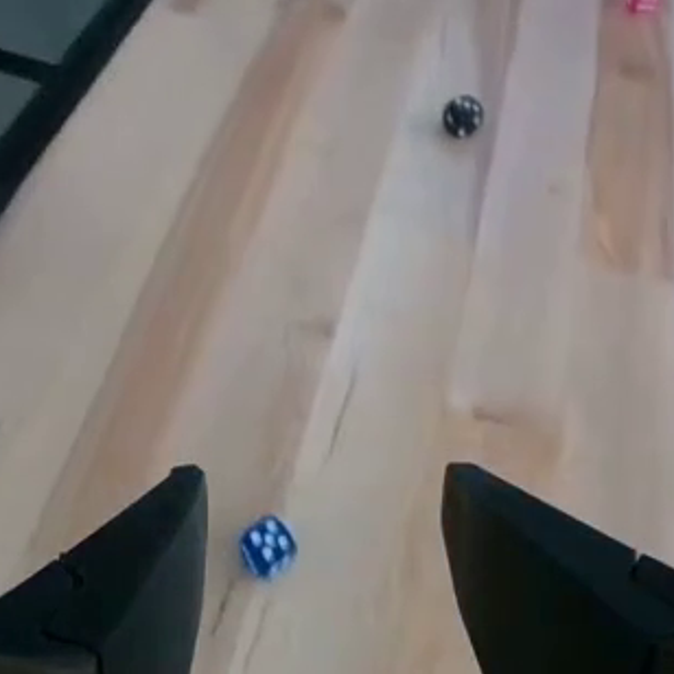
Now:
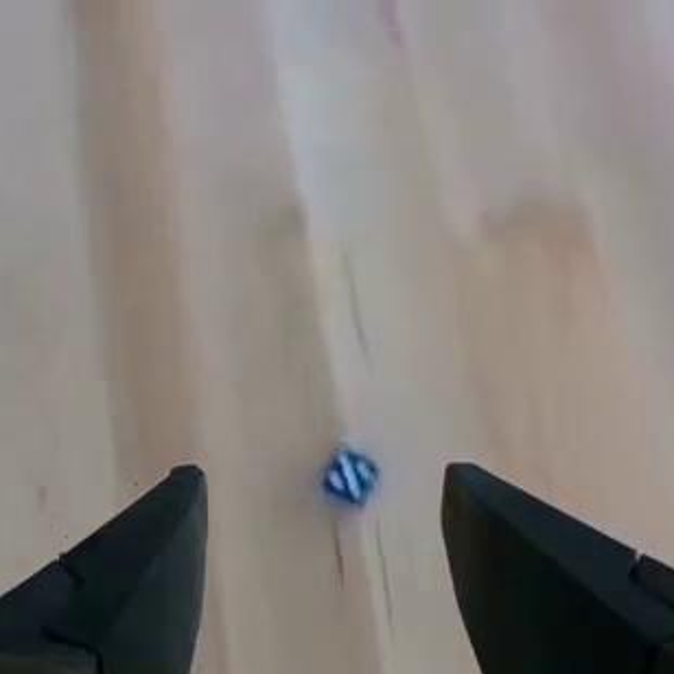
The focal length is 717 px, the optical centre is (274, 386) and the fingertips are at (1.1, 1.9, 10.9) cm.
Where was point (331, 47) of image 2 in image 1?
[420, 221]
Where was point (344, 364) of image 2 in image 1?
[309, 453]
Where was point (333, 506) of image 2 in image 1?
[240, 564]
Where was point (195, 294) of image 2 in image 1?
[216, 342]
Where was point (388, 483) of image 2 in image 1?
[295, 566]
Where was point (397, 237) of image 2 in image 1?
[402, 381]
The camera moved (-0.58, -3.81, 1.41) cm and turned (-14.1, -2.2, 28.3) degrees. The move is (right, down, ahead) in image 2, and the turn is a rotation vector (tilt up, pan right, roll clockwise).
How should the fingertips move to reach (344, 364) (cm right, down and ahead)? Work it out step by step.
In image 1: (309, 453)
Lens distortion: small
Corrected for the turn = (309, 453) rotated by (14.1, 2.2, -28.3) degrees = (321, 251)
Parallax in y = 251 − 364 = -113 px
Pixels from centre = 251 − 386 = -135 px
Depth = (focal length × move down − pixels from centre × move ahead) / parallax = (717 × (-3.81) − (-135) × 1.41) / (-113) = (-2731.77 − (-190.35)) / (-113) = -2541.42 / (-113) = 22.5 cm
Right of the camera = (x − centre x) × depth / focal length = (344 − 274) × 22.5 / 717 = 2.2 cm
Down from the camera = (y − centre y) × depth / focal length = (364 − 386) × 22.5 / 717 = -0.7 cm
Offset = (right, down, depth) − fingertips = (2.2, -0.7, 22.5) − (1.1, 1.9, 10.9) = (1.1, -2.6, 11.6) cm
Between the fingers? no
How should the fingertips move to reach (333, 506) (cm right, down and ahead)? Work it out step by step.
In image 1: (240, 564)
Lens distortion: small
Corrected for the turn = (240, 564) rotated by (14.1, 2.2, -28.3) degrees = (311, 379)
Parallax in y = 379 − 506 = -127 px
Pixels from centre = 379 − 386 = -7 px
Depth = (focal length × move down − pixels from centre × move ahead) / parallax = (717 × (-3.81) − (-7) × 1.41) / (-127) = (-2731.77 − (-9.87)) / (-127) = -2721.9 / (-127) = 21.4 cm
Right of the camera = (x − centre x) × depth / focal length = (333 − 274) × 21.4 / 717 = 1.8 cm
Down from the camera = (y − centre y) × depth / focal length = (506 − 386) × 21.4 / 717 = 3.6 cm
Offset = (right, down, depth) − fingertips = (1.8, 3.6, 21.4) − (1.1, 1.9, 10.9) = (0.7, 1.7, 10.5) cm
Between the fingers? no
